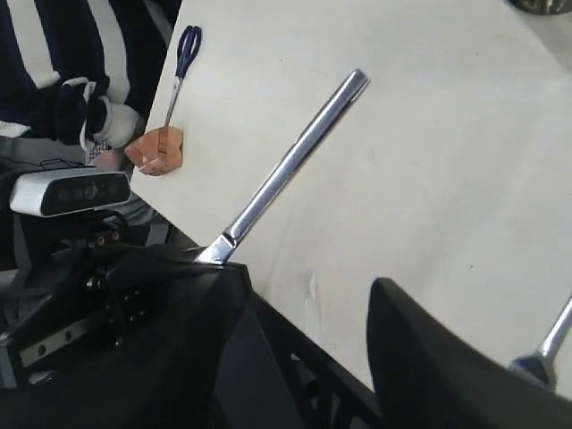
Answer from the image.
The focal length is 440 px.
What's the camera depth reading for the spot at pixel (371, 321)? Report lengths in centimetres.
11.4 centimetres
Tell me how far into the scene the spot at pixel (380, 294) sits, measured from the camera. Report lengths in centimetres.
10.7 centimetres
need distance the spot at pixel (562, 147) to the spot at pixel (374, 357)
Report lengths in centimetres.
22.5 centimetres
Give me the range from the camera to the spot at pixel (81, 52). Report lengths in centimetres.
88.3 centimetres
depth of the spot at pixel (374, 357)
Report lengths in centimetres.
11.0 centimetres
